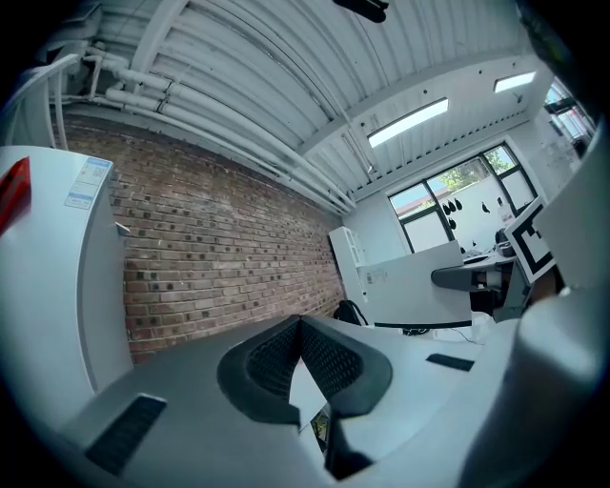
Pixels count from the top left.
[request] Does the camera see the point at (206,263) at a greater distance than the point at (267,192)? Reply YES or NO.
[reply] NO
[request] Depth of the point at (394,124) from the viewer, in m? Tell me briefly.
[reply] 1.15 meters, roughly.
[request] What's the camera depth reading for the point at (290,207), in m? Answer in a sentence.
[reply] It's about 1.77 meters away.
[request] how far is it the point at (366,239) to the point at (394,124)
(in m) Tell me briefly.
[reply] 2.16 meters
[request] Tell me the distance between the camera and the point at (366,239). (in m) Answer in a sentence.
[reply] I'd estimate 2.90 meters.
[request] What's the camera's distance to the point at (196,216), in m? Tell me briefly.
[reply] Approximately 0.84 meters.
